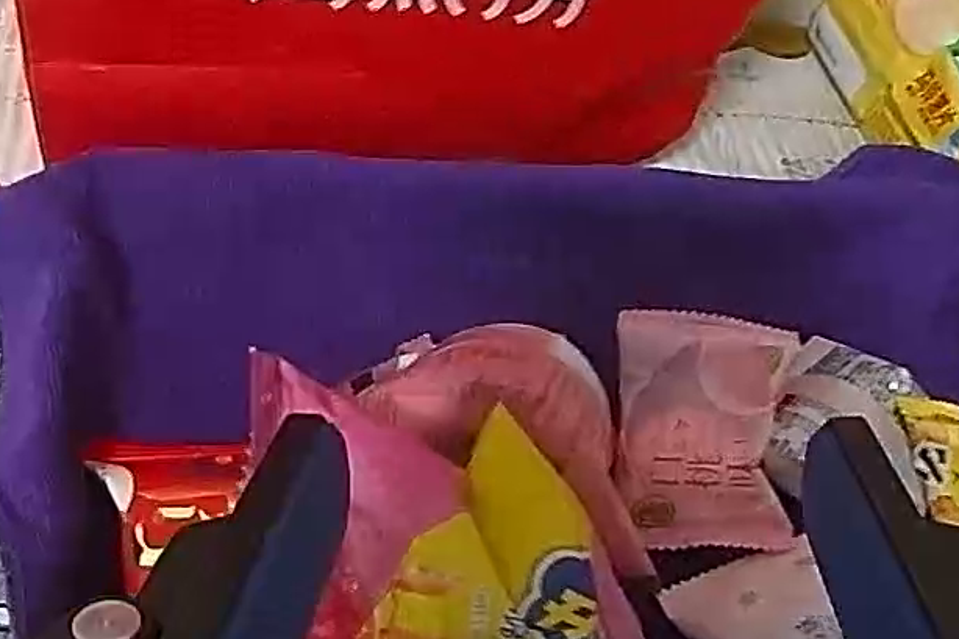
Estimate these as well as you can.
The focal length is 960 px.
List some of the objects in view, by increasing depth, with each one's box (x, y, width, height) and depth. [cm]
- red snack packet: [83, 441, 167, 156], 20.1 cm
- pink snack packet: [353, 323, 300, 255], 20.8 cm
- pink snack packet: [617, 311, 183, 241], 26.5 cm

